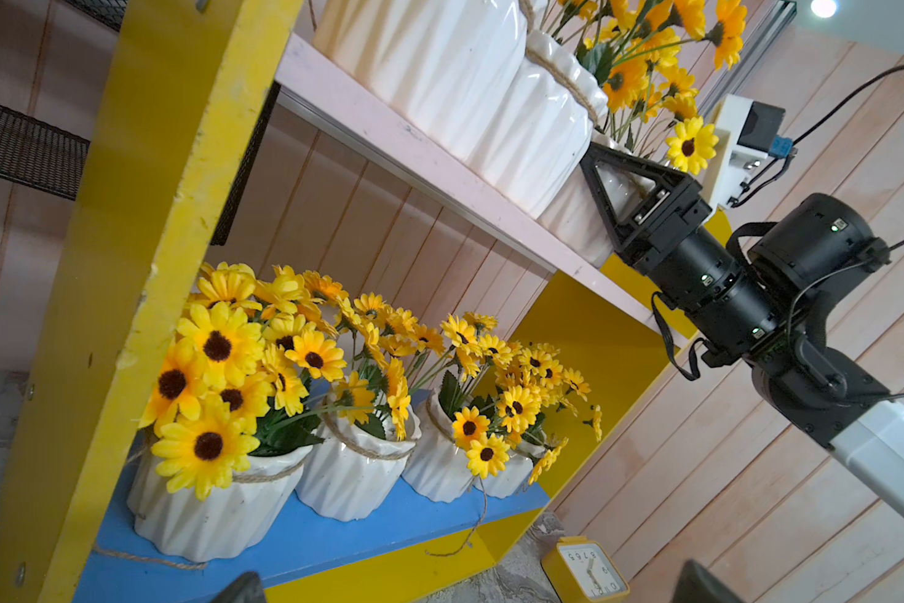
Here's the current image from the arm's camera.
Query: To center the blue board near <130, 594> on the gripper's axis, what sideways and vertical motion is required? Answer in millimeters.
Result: left: 182; down: 121
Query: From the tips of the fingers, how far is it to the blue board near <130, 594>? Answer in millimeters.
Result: 232
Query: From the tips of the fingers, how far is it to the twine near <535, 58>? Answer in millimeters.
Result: 247
